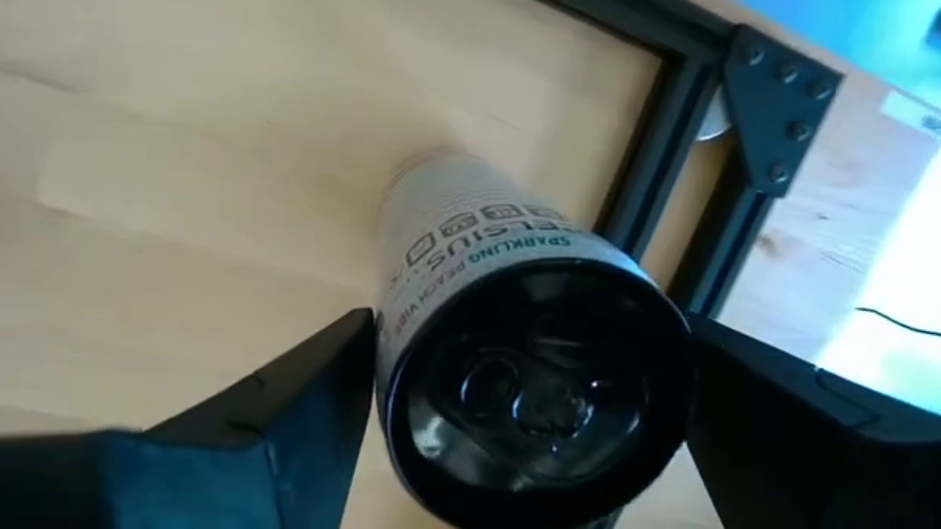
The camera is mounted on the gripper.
If the slim white can near (503, 259) and the corner bracket near (774, 87) swapped places, which one would move rightward in the picture, the slim white can near (503, 259) or the corner bracket near (774, 87)?
A: the slim white can
B: the corner bracket
A
In a NumPy image array indexed as img[row, col] with row 0 at the top, is the row index of the slim white can near (503, 259) smaller than that of the corner bracket near (774, 87)?
A: yes
B: no
B
Once the image is turned upside down by a half-turn rotation, is the corner bracket near (774, 87) on the left or right of the slim white can near (503, 259)?
A: right
B: left
B
Which of the slim white can near (503, 259) or the corner bracket near (774, 87) leaves more empty space between itself and the top of the image?
A: the slim white can
B: the corner bracket
A
Which would a tape measure from the camera show a smaller reading for, the corner bracket near (774, 87) or the slim white can near (503, 259)?
A: the slim white can
B: the corner bracket
A
